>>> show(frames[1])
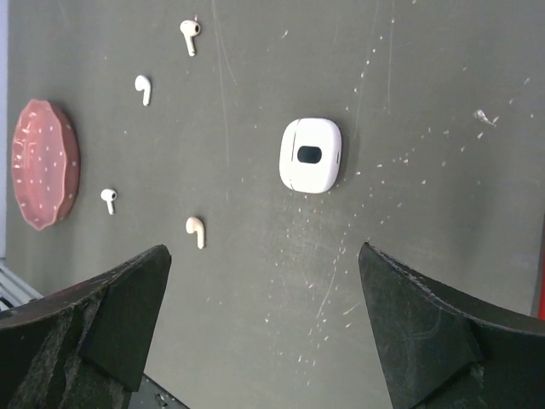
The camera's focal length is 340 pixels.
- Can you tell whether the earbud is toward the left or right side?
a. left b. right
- a
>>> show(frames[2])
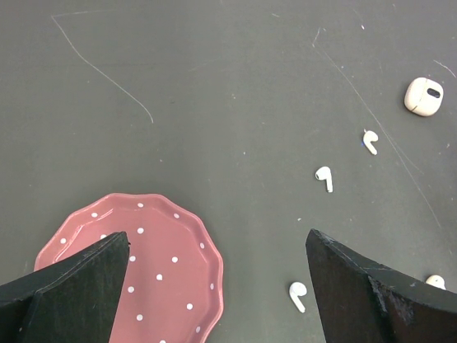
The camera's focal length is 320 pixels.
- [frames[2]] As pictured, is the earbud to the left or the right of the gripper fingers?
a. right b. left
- a
